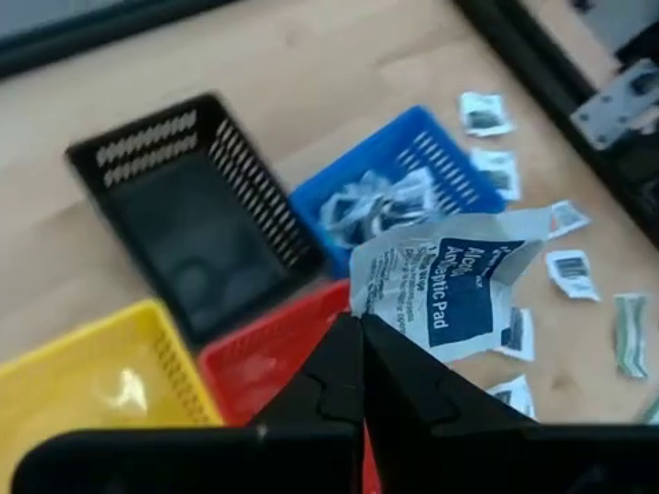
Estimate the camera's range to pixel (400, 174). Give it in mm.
409 millimetres
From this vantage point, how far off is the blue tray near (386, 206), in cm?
35.8 centimetres
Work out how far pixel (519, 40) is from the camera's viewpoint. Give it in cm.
52.2 centimetres
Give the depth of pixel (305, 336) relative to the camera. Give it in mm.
334 millimetres
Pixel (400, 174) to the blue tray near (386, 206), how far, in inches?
2.5 inches
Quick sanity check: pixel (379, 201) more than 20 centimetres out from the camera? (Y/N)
Y
